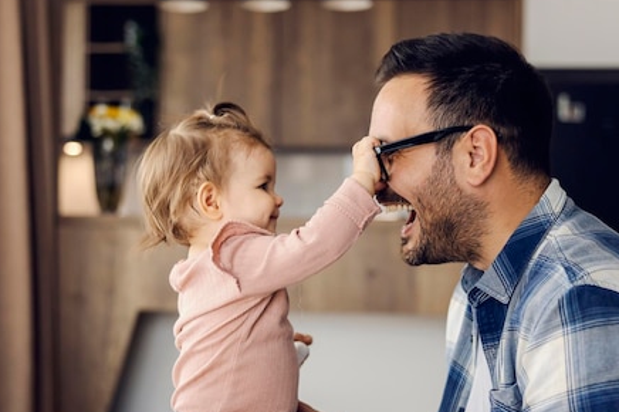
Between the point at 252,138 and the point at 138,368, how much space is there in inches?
93.9

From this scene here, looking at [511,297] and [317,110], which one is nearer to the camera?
[511,297]

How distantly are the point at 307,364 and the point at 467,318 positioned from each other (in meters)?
2.14

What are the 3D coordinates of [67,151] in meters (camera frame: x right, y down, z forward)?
(-1.34, -0.30, 5.63)

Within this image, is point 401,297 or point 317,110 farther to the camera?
point 317,110

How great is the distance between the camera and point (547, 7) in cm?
470

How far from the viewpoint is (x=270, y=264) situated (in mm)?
1396

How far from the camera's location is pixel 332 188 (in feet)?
18.5

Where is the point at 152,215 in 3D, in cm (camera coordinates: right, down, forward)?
(-24, 1, 154)

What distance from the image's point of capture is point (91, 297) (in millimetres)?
3686

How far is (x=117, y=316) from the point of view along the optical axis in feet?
12.1

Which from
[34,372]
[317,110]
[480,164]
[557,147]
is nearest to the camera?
[480,164]

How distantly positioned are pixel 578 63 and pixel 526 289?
12.0 ft

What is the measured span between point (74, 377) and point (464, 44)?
8.72ft

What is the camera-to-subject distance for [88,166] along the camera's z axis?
19.7 ft

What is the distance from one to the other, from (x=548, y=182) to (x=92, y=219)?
2.52m

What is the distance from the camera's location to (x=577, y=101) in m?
4.31

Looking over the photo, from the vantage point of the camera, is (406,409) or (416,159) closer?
(416,159)

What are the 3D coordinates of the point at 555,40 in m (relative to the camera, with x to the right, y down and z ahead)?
(1.16, -0.78, 4.69)

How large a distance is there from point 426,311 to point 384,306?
0.15 meters

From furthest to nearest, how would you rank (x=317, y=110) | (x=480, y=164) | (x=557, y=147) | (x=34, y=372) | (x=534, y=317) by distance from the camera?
(x=317, y=110) → (x=557, y=147) → (x=34, y=372) → (x=480, y=164) → (x=534, y=317)

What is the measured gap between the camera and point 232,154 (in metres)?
1.53

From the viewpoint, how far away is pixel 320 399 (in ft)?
12.1
